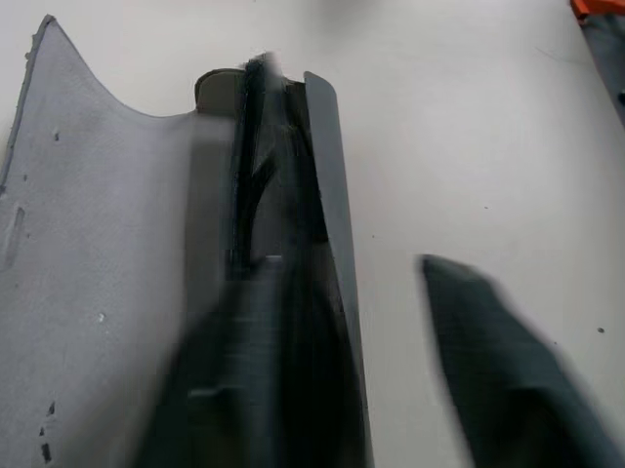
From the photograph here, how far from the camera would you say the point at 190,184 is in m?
0.15

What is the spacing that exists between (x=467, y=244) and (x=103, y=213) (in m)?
0.14

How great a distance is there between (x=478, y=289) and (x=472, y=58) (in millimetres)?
177

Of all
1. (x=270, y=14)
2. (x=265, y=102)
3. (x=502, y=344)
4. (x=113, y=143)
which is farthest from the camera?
(x=270, y=14)

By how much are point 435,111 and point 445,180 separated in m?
0.04

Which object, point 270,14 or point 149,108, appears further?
point 270,14

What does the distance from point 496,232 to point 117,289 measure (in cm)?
14.6

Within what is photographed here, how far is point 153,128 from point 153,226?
0.04 metres

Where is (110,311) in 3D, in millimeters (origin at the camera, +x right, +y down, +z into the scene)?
(-61, 23, 116)

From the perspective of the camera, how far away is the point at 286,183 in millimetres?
108

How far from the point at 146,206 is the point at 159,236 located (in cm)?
1.3

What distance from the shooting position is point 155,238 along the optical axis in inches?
5.37

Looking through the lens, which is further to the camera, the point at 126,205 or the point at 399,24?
the point at 399,24

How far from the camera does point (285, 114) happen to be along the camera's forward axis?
0.12 metres

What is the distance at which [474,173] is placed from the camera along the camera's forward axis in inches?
6.81

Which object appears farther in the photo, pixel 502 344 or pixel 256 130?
pixel 256 130

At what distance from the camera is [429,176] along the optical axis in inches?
6.61

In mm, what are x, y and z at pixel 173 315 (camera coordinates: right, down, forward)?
(-46, 26, 126)

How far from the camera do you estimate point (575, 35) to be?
9.33 inches

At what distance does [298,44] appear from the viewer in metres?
0.19

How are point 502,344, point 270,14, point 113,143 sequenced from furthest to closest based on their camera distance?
1. point 270,14
2. point 113,143
3. point 502,344

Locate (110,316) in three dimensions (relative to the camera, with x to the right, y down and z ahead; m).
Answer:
(-0.061, 0.025, 0.116)

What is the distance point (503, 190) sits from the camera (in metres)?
0.17
